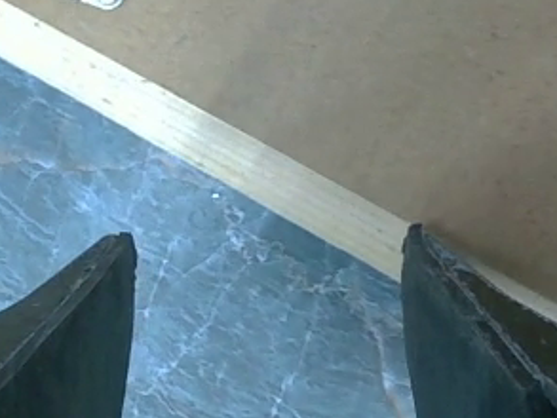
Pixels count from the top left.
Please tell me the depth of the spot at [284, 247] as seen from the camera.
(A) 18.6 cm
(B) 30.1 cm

A

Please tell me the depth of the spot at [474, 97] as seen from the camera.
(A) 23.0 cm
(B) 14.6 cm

B

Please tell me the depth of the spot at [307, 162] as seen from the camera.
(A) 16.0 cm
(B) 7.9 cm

A

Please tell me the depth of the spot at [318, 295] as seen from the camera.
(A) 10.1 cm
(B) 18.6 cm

B

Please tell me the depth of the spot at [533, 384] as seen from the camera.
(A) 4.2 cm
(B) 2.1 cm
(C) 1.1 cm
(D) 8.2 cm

D

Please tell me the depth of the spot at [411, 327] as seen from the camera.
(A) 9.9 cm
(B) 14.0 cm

B

